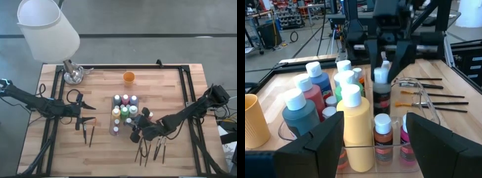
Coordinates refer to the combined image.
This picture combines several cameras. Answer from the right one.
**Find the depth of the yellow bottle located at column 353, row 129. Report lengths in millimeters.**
Around 231 millimeters

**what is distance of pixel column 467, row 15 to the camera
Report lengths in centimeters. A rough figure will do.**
Around 351 centimeters

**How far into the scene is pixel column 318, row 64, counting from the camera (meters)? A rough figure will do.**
Around 0.31 meters

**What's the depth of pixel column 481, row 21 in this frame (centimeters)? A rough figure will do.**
Around 348 centimeters

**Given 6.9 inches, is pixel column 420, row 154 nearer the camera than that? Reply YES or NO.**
YES

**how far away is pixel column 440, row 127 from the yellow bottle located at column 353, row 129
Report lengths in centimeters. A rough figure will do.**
Around 17 centimeters

